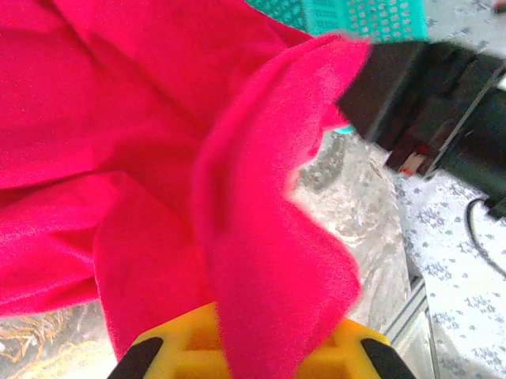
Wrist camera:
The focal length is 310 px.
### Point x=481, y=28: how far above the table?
Around 143mm

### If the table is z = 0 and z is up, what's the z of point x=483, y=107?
Around 229mm

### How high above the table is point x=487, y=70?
Around 237mm

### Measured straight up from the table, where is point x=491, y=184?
Around 230mm

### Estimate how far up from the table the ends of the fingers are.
Around 200mm

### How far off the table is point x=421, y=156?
Around 207mm

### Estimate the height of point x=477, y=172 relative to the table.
Around 225mm

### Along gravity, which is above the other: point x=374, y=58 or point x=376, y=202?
Point x=374, y=58

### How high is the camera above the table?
Around 271mm

